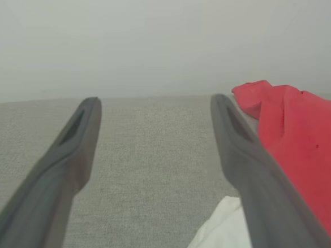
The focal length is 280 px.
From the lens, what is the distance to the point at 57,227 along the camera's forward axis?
0.228ft

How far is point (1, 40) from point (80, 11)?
0.598 feet

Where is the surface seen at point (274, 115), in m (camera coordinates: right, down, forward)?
(0.134, -0.010, 0.343)

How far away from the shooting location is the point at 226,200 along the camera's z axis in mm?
249

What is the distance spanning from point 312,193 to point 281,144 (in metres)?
0.059

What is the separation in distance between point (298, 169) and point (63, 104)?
35.1 centimetres

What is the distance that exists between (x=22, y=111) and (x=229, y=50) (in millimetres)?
407

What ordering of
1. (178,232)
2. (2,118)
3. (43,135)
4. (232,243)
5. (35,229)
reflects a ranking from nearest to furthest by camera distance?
1. (35,229)
2. (232,243)
3. (178,232)
4. (43,135)
5. (2,118)

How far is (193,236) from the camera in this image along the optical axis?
24.4 centimetres

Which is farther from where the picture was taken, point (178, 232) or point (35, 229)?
point (178, 232)

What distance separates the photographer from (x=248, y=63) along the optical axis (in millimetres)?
593

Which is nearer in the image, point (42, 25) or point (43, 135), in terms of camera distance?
point (43, 135)

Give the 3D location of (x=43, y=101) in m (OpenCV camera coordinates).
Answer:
(-0.201, -0.037, 0.457)

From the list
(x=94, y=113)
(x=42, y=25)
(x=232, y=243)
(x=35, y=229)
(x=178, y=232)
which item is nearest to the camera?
(x=35, y=229)

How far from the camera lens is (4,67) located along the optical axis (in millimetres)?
593

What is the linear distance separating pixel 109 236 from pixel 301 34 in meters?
0.533

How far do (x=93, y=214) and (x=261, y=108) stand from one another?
9.21 inches

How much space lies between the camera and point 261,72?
604mm

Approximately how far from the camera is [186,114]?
0.399 meters

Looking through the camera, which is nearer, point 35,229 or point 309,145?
point 35,229

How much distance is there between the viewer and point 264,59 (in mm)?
587

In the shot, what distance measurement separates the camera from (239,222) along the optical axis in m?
0.225

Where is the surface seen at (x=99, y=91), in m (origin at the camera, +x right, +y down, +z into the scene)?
(-0.148, -0.074, 0.626)
